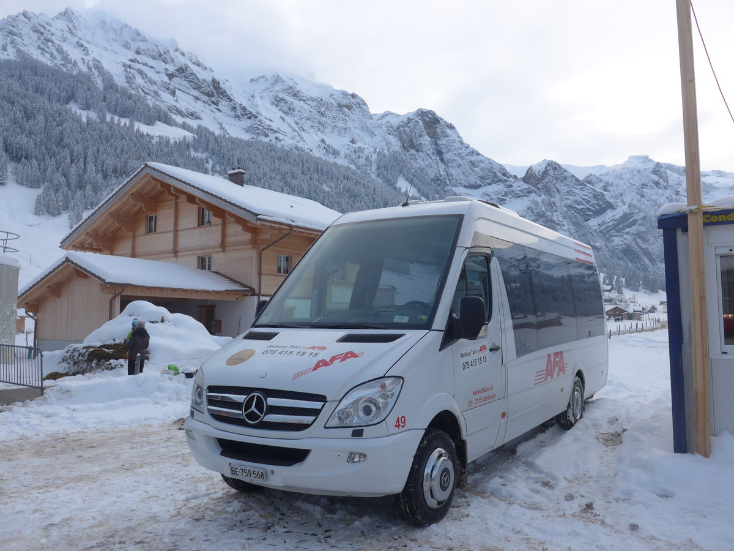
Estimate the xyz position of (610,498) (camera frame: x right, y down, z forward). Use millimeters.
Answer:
(2218, 2033, 5219)

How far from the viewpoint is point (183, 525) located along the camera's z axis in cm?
452

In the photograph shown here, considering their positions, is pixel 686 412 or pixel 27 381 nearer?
pixel 686 412

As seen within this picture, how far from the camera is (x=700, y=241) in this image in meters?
5.89

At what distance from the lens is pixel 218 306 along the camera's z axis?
78.5 ft

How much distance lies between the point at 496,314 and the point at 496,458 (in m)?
2.12

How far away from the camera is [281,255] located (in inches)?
965

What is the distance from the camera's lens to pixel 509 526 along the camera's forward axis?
4.51 m

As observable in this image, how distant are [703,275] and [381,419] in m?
4.01

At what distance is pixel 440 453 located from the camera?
14.6ft

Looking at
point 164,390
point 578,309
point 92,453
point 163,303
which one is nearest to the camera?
point 92,453

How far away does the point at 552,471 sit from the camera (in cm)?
602

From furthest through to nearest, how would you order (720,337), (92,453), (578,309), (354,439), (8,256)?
(8,256) > (578,309) > (92,453) > (720,337) > (354,439)

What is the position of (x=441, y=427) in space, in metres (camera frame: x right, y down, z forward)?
(0.61, 1.24, 4.70)

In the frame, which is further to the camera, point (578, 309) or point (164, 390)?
point (164, 390)

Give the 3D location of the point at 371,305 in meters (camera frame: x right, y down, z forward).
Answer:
(0.04, 0.26, 4.96)

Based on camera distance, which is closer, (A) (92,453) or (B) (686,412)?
(B) (686,412)

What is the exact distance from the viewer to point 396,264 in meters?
5.14

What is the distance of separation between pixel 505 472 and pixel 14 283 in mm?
19480

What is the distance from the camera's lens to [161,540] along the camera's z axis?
4.22 m

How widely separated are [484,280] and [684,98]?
3.10 meters

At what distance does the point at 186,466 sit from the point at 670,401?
24.1ft

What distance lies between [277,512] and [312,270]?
2208mm
